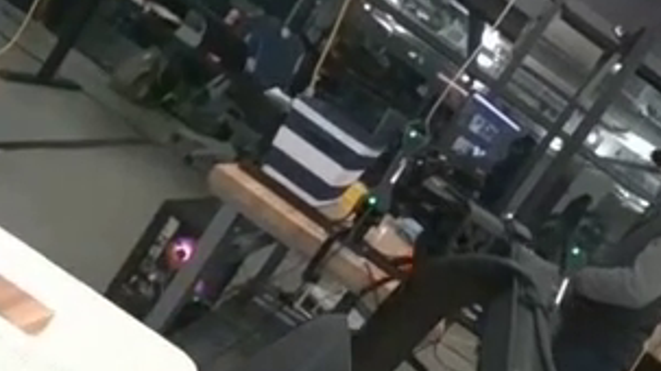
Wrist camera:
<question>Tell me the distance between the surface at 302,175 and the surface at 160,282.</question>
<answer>0.72 m</answer>
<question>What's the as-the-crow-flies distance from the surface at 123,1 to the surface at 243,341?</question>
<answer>2.74 m</answer>
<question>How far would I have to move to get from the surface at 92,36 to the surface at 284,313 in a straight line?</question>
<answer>2.88 m</answer>
